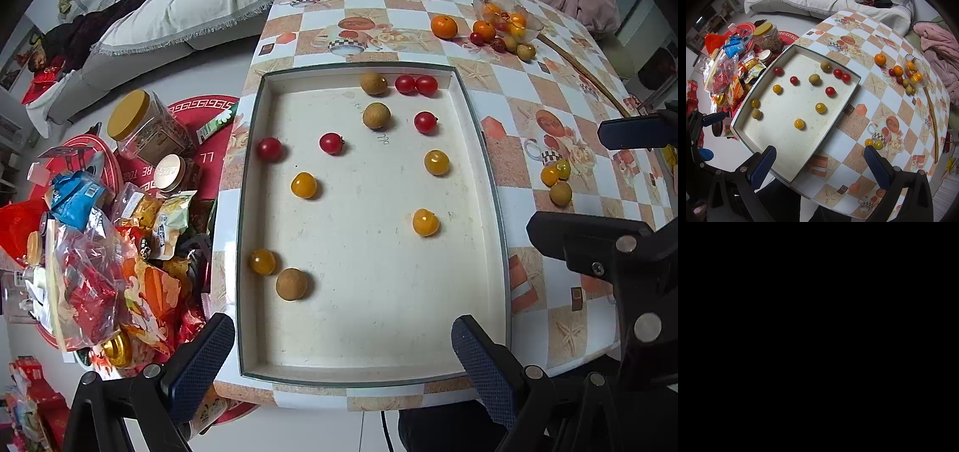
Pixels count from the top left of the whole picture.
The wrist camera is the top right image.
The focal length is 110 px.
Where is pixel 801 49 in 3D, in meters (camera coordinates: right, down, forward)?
(-0.051, -0.186, 0.246)

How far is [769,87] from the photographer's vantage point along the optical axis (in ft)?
0.834

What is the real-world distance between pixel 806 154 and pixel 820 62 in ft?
0.771

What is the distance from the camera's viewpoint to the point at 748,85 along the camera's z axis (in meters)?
0.396

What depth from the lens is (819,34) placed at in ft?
0.925

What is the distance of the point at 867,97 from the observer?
248 mm

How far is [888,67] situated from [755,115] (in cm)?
41.2

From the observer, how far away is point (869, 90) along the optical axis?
0.823 ft

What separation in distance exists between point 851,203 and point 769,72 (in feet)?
1.385

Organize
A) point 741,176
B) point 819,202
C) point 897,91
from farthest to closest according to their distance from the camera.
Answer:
point 897,91 > point 819,202 > point 741,176

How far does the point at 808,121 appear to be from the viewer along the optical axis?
239 millimetres

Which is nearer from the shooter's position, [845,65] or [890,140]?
[890,140]

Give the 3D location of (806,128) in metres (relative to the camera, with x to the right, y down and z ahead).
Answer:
(-0.031, 0.028, 0.237)

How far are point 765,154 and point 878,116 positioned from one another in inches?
10.12

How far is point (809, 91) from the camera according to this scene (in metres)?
0.249

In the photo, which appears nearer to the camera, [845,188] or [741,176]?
[741,176]

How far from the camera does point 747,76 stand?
15.60 inches

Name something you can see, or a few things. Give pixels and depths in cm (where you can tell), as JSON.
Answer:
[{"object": "pink blanket", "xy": [938, 56]}, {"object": "wooden stick", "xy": [933, 119]}, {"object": "glass bowl", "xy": [923, 80]}, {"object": "orange", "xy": [880, 59], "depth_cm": 23.6}]
